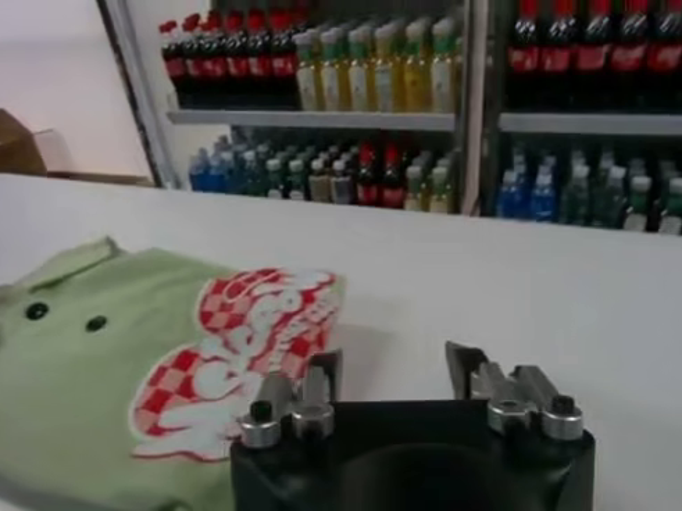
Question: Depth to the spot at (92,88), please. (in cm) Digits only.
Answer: 234.8

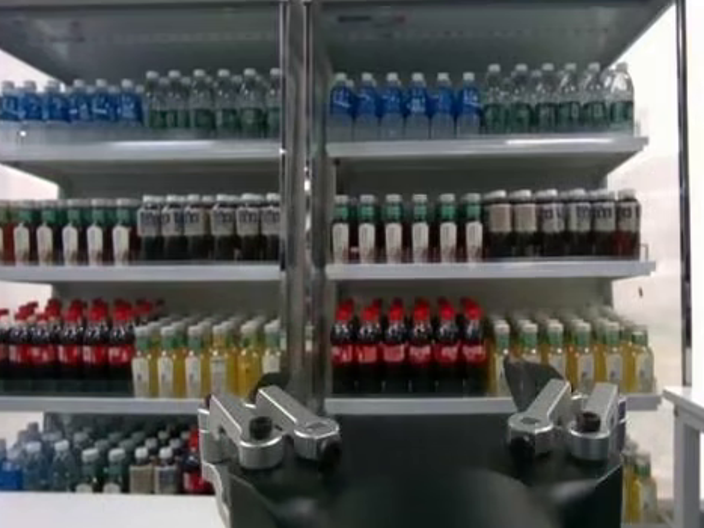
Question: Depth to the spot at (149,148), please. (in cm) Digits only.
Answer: 143.1

